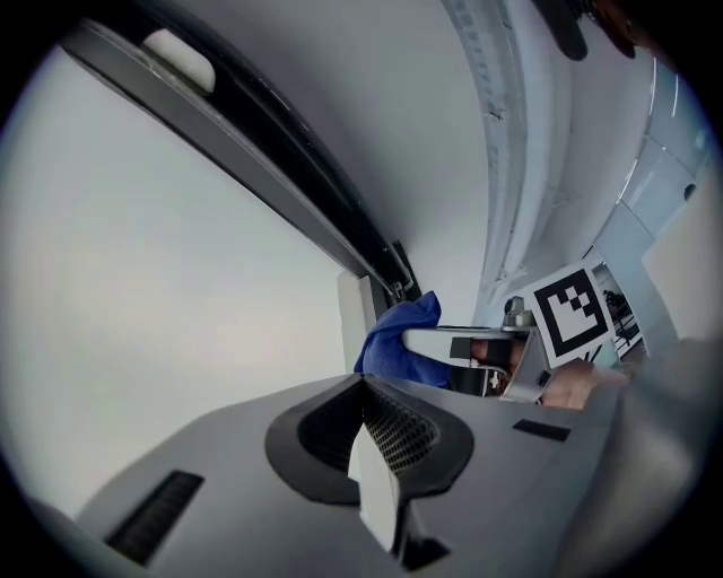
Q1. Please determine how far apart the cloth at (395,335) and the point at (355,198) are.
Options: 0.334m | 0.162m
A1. 0.162m

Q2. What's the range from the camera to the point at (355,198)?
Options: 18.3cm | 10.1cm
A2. 18.3cm

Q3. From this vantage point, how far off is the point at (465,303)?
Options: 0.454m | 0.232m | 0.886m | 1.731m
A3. 0.886m

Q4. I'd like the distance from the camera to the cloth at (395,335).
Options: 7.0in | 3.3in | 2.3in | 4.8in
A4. 7.0in

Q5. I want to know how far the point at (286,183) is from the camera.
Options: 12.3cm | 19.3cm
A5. 12.3cm

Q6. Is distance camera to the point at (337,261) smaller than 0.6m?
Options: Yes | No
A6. Yes

